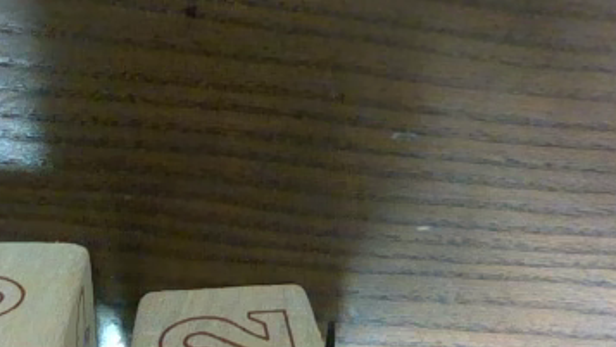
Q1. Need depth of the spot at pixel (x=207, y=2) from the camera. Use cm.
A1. 7.9 cm

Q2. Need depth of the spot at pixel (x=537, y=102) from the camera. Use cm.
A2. 9.5 cm

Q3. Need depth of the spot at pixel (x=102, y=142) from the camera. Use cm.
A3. 8.3 cm

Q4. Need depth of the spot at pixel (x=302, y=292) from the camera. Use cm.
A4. 9.8 cm

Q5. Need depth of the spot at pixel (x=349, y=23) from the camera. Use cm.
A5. 8.4 cm

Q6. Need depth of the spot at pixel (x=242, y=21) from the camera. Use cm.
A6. 8.1 cm

